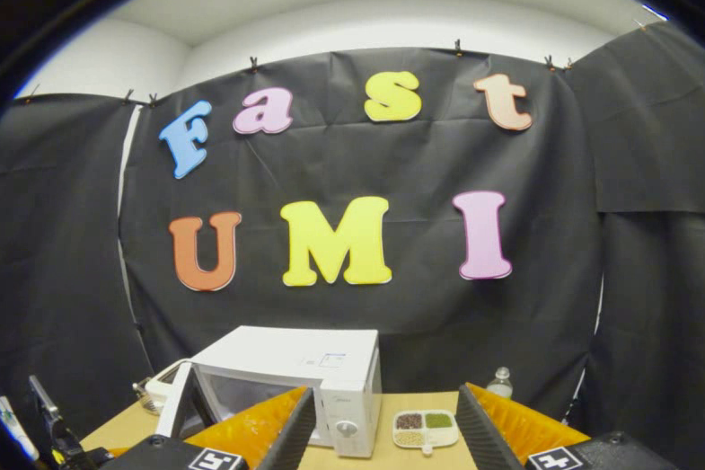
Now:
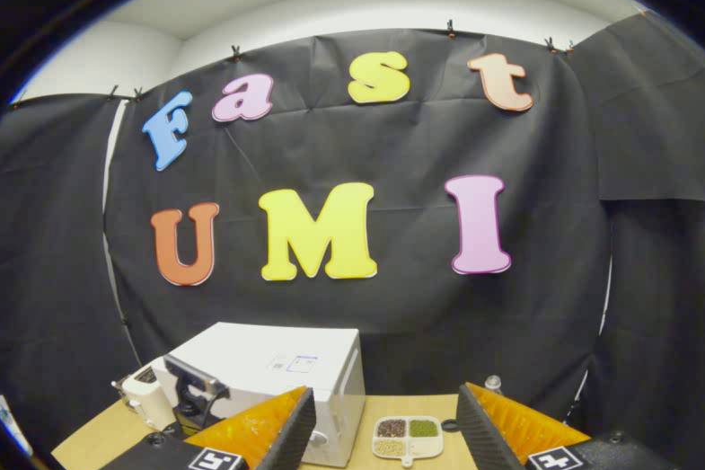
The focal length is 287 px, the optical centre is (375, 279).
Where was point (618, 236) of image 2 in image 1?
[611, 244]
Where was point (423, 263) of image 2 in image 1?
[433, 270]
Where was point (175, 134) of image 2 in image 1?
[194, 143]
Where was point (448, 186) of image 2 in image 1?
[455, 201]
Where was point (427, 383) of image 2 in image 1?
[435, 381]
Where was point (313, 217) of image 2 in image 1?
[333, 227]
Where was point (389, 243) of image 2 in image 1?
[402, 252]
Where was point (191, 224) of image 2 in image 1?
[212, 231]
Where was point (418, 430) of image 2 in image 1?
[433, 422]
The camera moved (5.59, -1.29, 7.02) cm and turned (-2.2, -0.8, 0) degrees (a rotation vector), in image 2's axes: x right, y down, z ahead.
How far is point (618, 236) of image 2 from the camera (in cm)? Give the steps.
In image 1: (611, 244)
Lens distortion: too large to triangulate
Estimated depth ≈ 62.9 cm
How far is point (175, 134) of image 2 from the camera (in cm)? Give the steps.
In image 1: (194, 143)
Lens distortion: too large to triangulate
Estimated depth ≈ 73.1 cm
